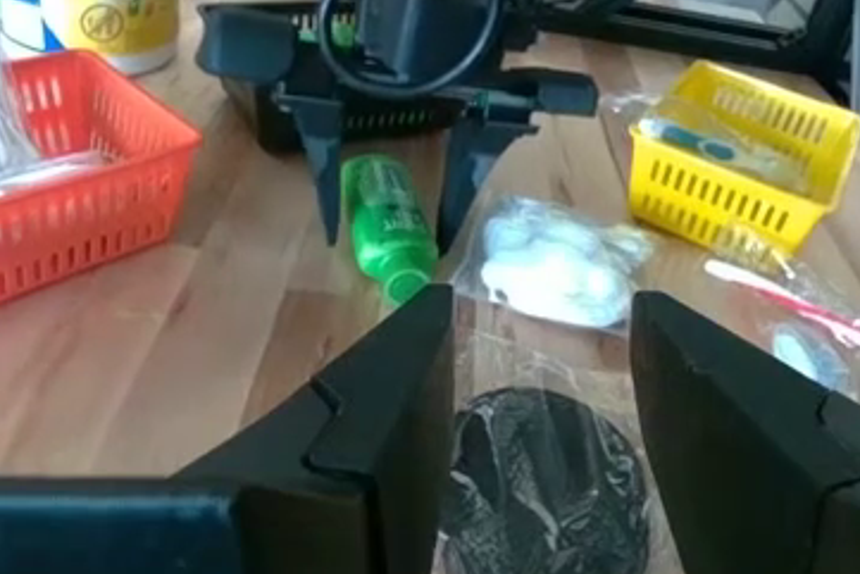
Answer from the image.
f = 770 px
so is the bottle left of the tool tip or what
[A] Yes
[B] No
[A]
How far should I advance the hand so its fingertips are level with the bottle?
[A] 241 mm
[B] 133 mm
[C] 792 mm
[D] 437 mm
[A]
